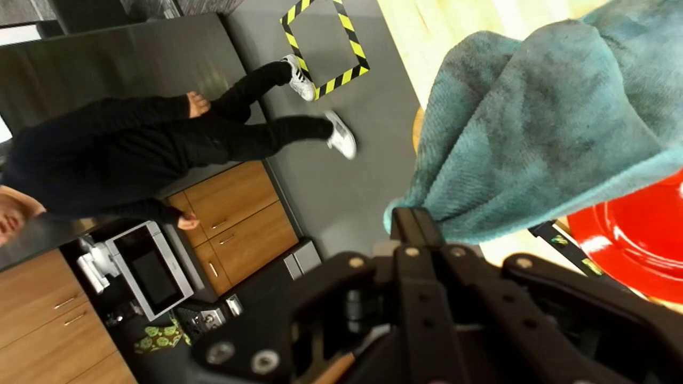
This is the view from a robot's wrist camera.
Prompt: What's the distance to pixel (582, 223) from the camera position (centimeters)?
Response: Depth: 57.7 centimeters.

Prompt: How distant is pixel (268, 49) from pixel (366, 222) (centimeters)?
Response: About 129.9 centimeters apart.

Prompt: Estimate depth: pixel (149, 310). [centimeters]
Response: 253.1 centimeters.

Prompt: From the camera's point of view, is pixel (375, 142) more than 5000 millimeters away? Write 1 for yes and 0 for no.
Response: 0

